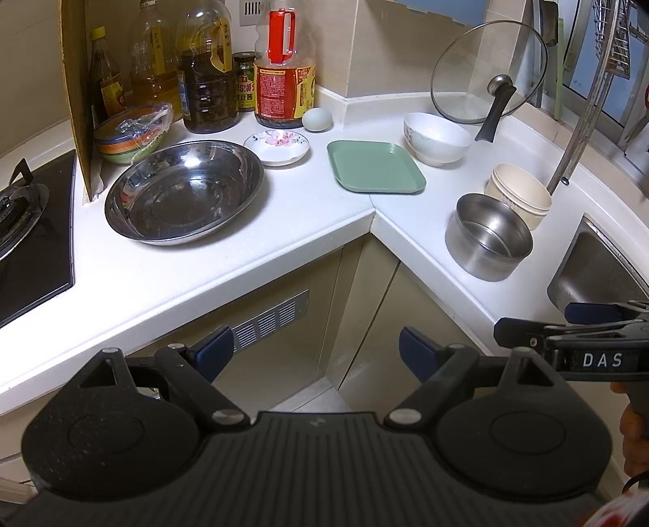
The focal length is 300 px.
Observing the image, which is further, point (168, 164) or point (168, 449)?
point (168, 164)

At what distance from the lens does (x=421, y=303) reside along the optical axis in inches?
15.94

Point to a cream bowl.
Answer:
(519, 195)

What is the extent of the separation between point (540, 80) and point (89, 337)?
3.238ft

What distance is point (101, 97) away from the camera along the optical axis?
16.12 inches

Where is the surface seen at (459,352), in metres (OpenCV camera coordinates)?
(0.048, 0.032, 0.090)

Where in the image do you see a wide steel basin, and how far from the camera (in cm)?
(185,193), 37.6 cm

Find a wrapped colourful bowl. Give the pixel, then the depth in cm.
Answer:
(132, 134), 37.4 cm

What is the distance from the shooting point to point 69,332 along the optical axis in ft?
0.772

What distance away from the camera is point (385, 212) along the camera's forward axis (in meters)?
0.382

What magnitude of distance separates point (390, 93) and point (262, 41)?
0.285 metres

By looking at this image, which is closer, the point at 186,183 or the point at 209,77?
the point at 186,183

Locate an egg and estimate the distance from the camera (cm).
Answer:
(317, 120), 49.5 cm

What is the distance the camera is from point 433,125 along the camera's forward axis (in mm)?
492

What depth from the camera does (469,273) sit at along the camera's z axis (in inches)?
12.82

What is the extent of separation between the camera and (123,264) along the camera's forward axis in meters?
0.298

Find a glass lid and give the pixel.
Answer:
(489,73)

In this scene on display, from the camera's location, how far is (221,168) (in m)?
0.395

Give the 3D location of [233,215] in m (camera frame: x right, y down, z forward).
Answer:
(-0.089, -0.045, 0.312)

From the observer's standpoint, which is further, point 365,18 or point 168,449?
point 365,18

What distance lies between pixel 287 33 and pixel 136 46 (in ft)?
0.974

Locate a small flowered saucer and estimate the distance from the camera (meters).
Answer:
[277,147], 0.469 meters

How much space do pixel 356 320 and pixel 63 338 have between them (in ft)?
1.693
